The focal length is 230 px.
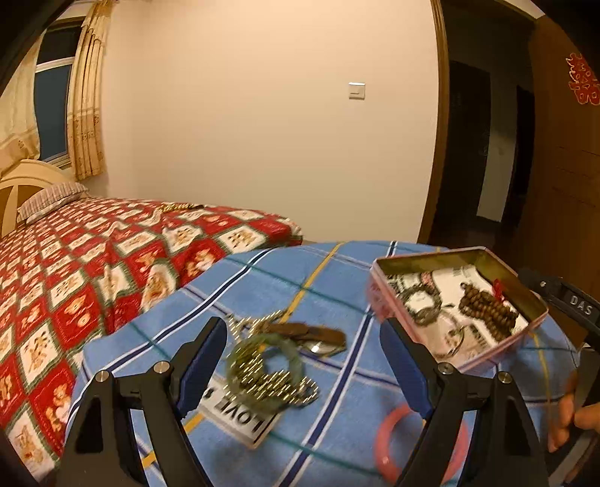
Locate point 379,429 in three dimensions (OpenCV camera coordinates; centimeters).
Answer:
(5.6, 12.5, 12.8)

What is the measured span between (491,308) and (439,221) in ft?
8.60

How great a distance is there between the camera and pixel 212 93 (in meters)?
1.17

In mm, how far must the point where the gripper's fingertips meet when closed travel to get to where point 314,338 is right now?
77

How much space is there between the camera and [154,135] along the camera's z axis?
4.763ft

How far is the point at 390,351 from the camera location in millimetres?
98

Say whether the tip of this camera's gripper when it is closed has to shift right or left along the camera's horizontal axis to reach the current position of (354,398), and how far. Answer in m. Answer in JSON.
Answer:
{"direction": "right", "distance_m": 0.041}

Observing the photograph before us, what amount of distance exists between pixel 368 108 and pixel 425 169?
17.62 inches

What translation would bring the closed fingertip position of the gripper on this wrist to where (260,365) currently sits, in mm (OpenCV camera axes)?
(-33, 49, 34)

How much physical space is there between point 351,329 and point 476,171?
9.832 ft

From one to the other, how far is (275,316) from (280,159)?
124.8cm

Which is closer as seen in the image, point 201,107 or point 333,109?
point 333,109

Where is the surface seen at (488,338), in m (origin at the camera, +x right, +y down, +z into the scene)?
(0.209, 0.089, 0.185)

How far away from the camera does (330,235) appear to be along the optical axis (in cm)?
143.2

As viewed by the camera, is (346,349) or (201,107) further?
(201,107)

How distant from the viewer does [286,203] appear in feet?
4.66

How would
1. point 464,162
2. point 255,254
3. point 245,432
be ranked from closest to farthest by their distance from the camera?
point 245,432 → point 255,254 → point 464,162

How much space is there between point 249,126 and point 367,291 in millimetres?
1357

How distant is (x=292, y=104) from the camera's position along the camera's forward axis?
1099 mm

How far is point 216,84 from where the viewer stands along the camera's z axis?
44.46 inches

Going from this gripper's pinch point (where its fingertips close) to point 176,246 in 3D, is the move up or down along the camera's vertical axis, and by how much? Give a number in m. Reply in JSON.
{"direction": "up", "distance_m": 0.055}

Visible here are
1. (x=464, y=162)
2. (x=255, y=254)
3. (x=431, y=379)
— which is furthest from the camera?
(x=464, y=162)

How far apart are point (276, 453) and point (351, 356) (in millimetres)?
109

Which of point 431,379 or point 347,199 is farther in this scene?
point 347,199

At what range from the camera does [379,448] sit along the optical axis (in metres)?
0.11

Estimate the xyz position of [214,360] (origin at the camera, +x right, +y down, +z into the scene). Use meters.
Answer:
(-0.040, 0.046, 0.092)

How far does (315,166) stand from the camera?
124.8 cm
